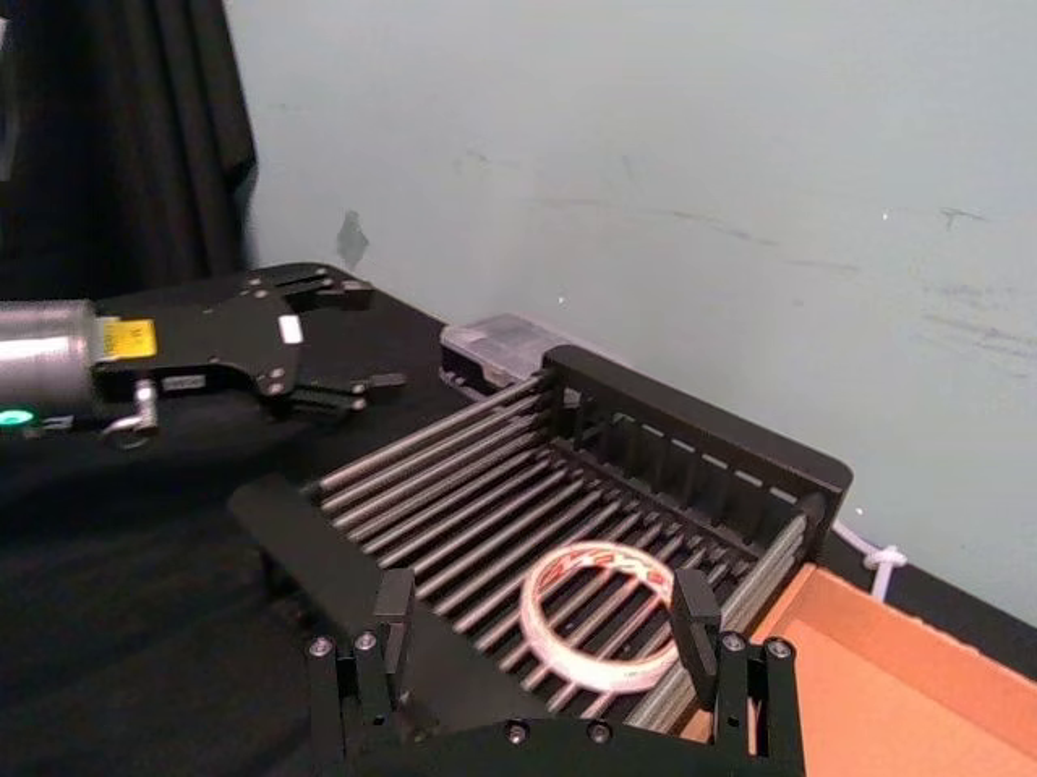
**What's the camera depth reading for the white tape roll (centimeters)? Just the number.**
30.8

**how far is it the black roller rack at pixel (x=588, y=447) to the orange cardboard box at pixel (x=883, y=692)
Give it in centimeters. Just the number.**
23.5

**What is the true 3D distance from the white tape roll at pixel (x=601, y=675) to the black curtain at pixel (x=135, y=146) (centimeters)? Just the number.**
97.9

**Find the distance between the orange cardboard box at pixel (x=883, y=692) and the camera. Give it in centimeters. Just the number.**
33.5

